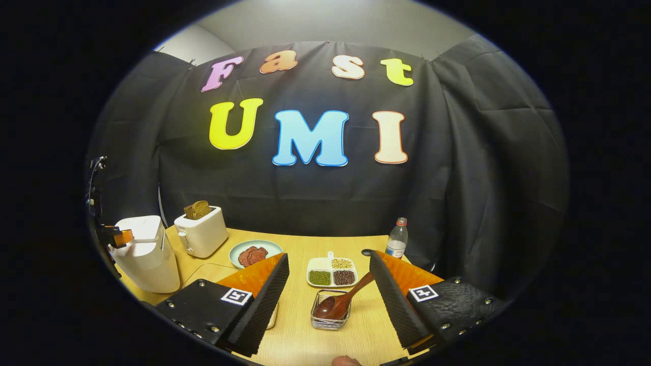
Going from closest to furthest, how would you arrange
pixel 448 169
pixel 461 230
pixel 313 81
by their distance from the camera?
pixel 461 230
pixel 448 169
pixel 313 81

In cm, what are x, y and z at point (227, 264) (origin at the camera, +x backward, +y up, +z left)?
(-42.8, -30.9, 34.4)

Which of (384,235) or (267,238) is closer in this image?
(267,238)

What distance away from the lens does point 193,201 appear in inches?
28.17

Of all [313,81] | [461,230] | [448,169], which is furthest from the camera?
[313,81]

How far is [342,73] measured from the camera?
26.96 inches

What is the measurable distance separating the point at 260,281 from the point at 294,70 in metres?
0.986

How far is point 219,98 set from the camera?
65.6cm

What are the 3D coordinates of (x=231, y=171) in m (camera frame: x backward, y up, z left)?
(-0.714, 0.082, 0.473)

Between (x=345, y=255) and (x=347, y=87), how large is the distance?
0.870 meters

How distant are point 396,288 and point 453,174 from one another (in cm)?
74.5

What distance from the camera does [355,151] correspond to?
28.50 inches

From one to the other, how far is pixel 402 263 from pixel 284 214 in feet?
2.278

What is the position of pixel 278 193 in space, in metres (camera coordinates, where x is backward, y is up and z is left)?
(-0.736, -0.041, 0.224)

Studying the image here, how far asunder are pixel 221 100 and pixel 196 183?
0.553 m

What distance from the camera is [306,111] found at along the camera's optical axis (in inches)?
27.47

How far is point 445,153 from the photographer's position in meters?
0.616

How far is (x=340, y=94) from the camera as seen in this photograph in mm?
695

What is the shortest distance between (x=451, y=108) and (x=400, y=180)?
0.551 meters

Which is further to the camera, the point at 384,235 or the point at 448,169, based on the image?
the point at 384,235

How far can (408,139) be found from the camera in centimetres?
71.9

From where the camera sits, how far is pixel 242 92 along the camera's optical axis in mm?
665
